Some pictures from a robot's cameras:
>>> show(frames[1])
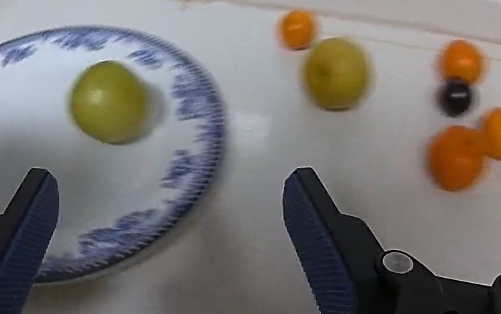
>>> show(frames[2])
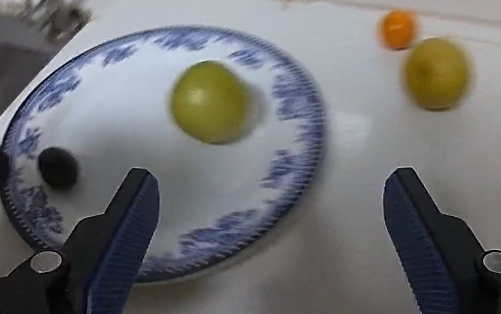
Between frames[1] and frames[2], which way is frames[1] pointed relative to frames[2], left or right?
right
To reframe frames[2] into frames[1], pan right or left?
right
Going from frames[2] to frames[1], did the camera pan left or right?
right
